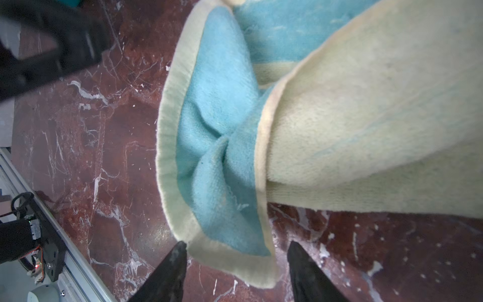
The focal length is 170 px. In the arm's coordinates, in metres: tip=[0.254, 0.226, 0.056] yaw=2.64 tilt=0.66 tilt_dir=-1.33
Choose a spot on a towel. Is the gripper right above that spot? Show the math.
Towel: at (321, 108)
Spot straight below the gripper: (261, 219)
Error right in the image ≈ 0.044 m
Error up in the image ≈ 0.070 m
Image right, in the arm's axes = (cos(yaw), sin(yaw)) = (cos(2.64), sin(2.64)) = (-0.877, 0.481)
Image up, in the arm's axes = (-sin(yaw), cos(yaw)) = (-0.481, -0.877)
Move = error right × image right + error up × image up = 0.044 × (-0.877, 0.481) + 0.070 × (-0.481, -0.877) = (-0.072, -0.040) m
Target = tip + move = (0.254, 0.226) + (-0.072, -0.040) = (0.182, 0.186) m
Distance to move = √((-0.072)² + (-0.040)²) = 0.082 m
Lined up (within 0.02 m)? 0.082 ≥ 0.02, so no
